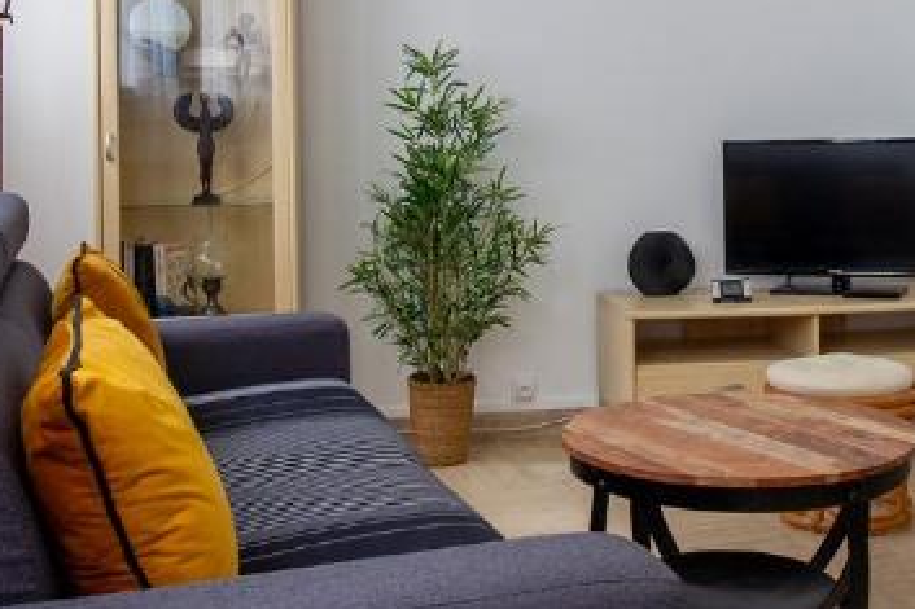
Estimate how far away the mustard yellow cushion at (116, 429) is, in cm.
160.1
